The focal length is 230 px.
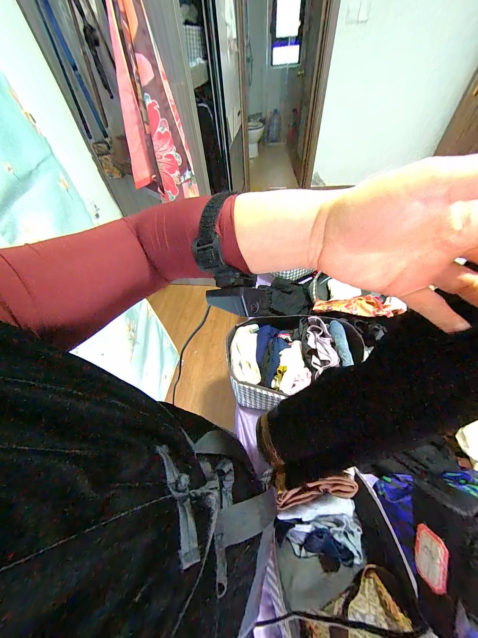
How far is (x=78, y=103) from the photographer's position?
1.13m

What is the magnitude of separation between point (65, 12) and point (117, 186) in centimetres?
62.9

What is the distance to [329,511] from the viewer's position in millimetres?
583

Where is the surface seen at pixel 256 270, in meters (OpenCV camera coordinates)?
(0.017, -0.047, 0.217)

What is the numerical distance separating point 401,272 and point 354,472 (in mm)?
666

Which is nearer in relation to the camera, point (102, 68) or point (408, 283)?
point (408, 283)

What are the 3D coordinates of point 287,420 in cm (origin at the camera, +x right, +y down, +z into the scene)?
(12.2, 25.4, 56.1)

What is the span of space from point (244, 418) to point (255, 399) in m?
0.13

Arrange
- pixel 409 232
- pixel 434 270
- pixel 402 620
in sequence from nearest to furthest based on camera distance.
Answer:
pixel 409 232 → pixel 434 270 → pixel 402 620

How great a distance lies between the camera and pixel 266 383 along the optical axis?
79.2 centimetres

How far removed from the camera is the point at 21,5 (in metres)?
0.91

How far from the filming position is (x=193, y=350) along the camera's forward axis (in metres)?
1.58

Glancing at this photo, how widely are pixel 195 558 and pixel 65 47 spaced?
171.0cm

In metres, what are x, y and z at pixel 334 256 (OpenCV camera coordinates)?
(0.069, -0.045, 0.164)

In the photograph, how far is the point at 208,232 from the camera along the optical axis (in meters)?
0.20

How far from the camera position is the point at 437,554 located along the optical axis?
12.6 centimetres

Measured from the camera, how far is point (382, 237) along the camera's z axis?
0.14 metres

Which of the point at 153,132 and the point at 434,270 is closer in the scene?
the point at 434,270

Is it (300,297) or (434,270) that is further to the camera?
(300,297)

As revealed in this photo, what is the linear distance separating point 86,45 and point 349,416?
1.68 meters

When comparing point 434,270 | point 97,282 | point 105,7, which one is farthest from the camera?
point 105,7

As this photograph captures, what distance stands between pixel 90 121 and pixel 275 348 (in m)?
1.47

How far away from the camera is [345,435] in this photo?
1.656 feet
